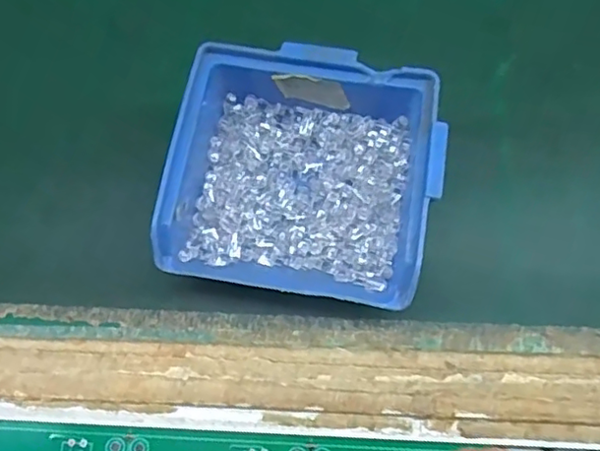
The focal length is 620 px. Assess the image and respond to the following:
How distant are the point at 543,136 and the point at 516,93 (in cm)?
2.5

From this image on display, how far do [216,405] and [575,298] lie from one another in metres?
0.16

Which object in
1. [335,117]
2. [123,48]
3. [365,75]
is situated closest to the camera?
[365,75]

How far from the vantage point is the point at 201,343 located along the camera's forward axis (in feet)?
0.86

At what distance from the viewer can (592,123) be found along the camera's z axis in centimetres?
28.8

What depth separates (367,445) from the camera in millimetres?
255

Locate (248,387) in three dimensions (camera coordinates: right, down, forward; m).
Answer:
(-0.022, 0.067, 0.257)

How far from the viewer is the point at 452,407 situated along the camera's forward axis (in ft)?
0.82

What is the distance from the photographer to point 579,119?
0.29 metres

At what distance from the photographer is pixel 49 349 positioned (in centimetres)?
26.4

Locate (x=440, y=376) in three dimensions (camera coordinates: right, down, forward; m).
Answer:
(0.058, 0.063, 0.255)

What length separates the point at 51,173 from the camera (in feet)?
0.98

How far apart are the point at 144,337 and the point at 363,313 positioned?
9.4cm

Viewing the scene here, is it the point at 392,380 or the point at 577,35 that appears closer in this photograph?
the point at 392,380

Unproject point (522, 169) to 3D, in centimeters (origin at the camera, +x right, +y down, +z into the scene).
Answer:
(10.3, -2.6, 28.5)

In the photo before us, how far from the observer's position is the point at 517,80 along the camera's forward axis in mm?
298

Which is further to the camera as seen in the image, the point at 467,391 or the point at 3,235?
the point at 3,235

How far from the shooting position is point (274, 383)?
257 millimetres

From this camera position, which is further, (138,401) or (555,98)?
(555,98)

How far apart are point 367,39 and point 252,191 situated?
0.346 ft

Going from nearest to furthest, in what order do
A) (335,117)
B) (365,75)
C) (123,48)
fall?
(365,75)
(335,117)
(123,48)

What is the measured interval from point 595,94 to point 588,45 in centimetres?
2.5

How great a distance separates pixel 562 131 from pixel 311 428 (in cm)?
17.8
